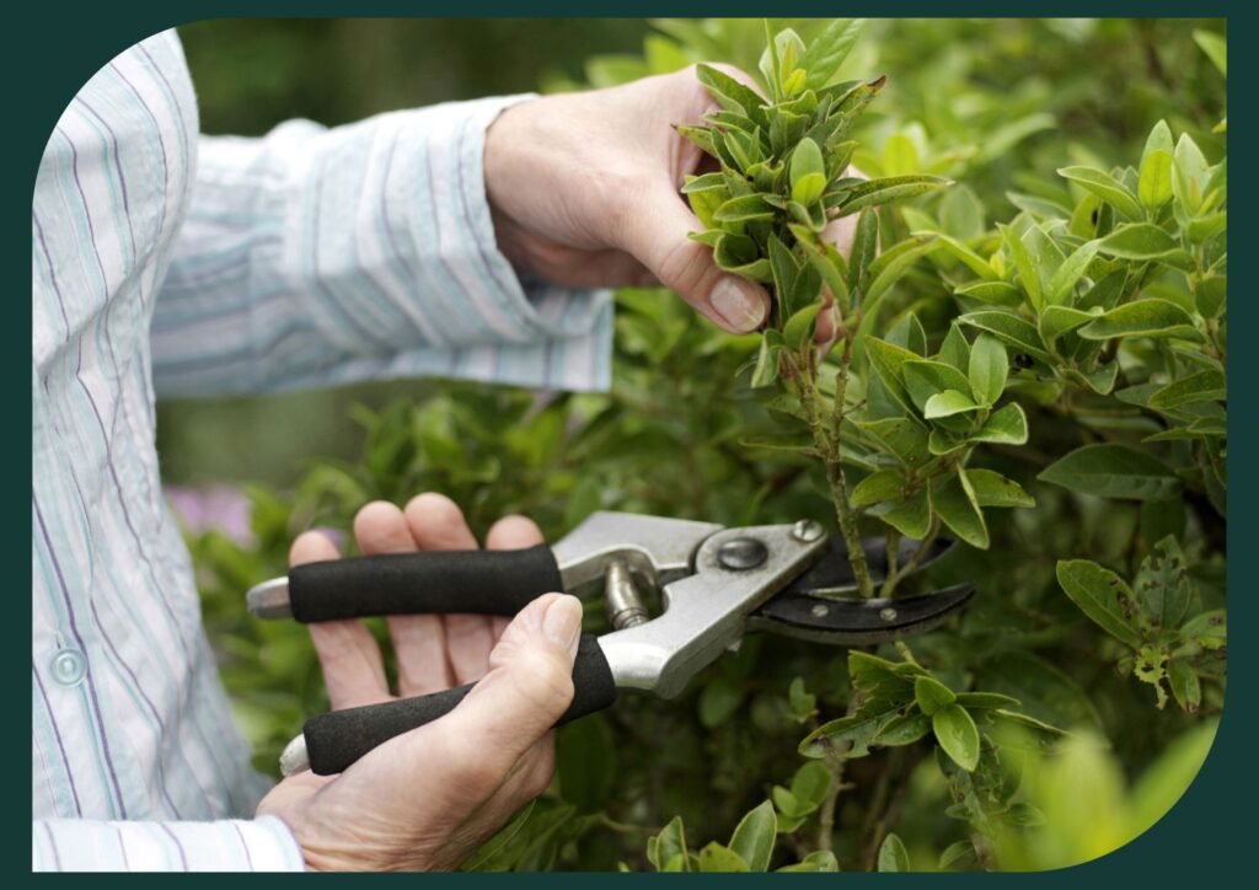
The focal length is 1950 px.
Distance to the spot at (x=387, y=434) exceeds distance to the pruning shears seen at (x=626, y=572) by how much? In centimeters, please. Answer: 8.5
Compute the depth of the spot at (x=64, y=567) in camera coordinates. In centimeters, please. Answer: 51.2
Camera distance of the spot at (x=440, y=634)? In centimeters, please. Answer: 57.6
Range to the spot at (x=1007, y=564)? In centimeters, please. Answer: 56.1
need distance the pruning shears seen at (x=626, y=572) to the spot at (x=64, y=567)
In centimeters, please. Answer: 15.5
